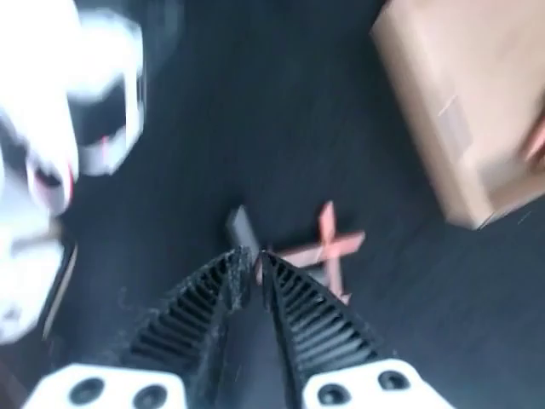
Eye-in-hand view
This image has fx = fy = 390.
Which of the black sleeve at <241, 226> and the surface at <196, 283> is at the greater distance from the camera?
the black sleeve at <241, 226>

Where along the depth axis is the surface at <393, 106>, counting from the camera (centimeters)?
about 30.4 centimeters

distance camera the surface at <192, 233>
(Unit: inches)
about 11.7 inches

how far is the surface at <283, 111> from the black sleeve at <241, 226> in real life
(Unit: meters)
about 0.094 meters

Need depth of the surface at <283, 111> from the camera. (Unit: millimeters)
about 295 millimeters

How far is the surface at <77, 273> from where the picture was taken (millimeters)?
about 289 millimeters

